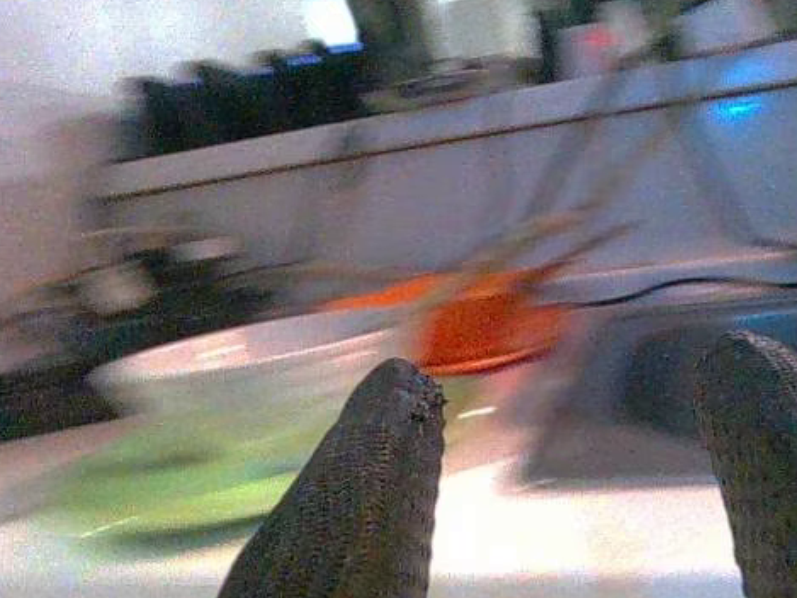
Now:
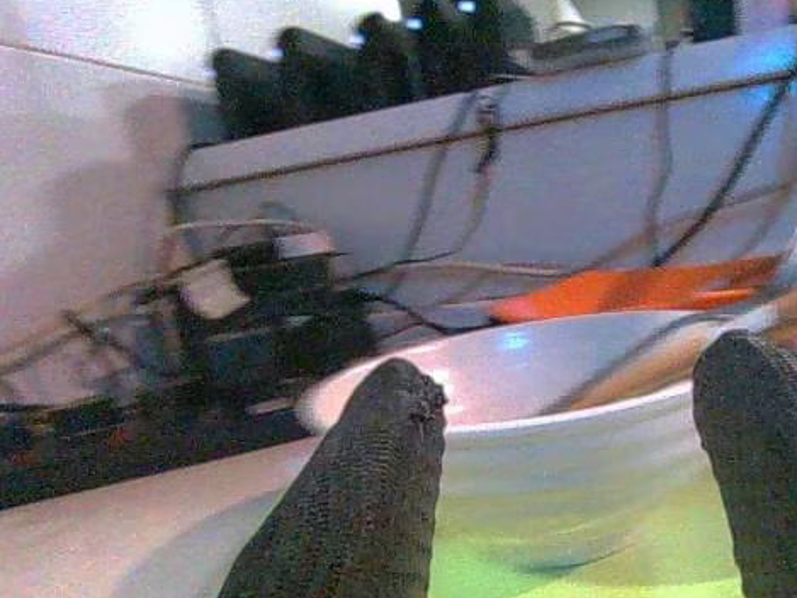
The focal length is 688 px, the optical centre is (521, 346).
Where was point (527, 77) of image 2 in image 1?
[393, 111]
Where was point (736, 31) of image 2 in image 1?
[561, 77]
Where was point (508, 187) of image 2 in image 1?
[376, 203]
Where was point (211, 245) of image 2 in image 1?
[119, 248]
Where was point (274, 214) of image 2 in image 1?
[176, 223]
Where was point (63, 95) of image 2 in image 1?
out of view
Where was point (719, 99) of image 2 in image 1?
[541, 133]
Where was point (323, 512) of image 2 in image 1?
on the gripper
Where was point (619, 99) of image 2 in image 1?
[461, 132]
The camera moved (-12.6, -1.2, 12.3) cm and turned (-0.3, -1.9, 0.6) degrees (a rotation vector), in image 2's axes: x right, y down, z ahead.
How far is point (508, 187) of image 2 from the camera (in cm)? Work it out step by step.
Same point in image 1: (376, 203)
Lens distortion: small
With the camera's turn undone = (376, 203) rotated by (0.3, 1.9, -0.6) degrees = (398, 202)
Parallax in x = 398 - 508 = -110 px
Pixels from centre = 398 - 521 = -123 px
Depth = (focal length · move right - pixels from centre · move ahead) / parallax = (688 · (-12.6) - (-123) · 12.3) / (-110) = (-8668.8 - (-1512.9)) / (-110) = -7155.9 / (-110) = 65.1 cm
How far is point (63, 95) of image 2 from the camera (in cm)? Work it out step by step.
Same point in image 1: out of view, so can't triangulate
Depth by eye ≈ 65.3 cm
